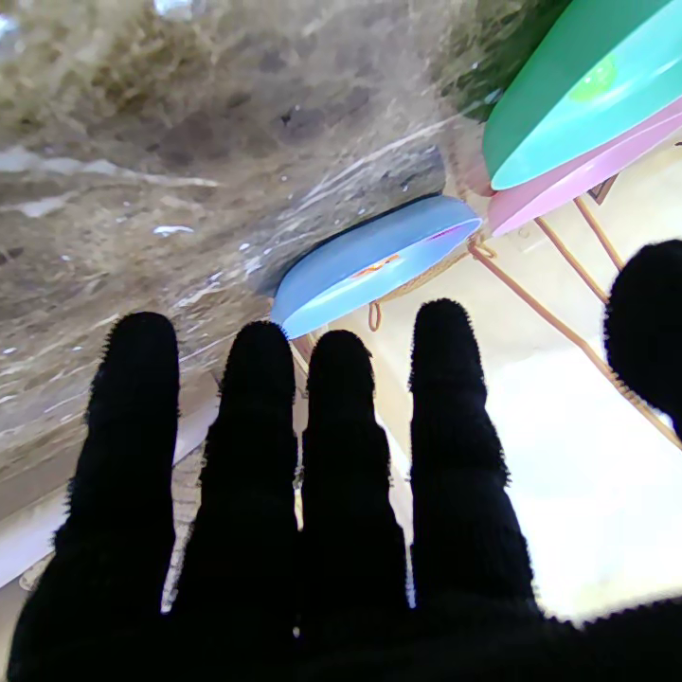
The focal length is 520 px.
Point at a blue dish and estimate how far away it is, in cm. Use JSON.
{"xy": [370, 260], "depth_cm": 25.7}
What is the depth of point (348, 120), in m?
0.15
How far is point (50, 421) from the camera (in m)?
0.33
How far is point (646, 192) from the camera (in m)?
0.71
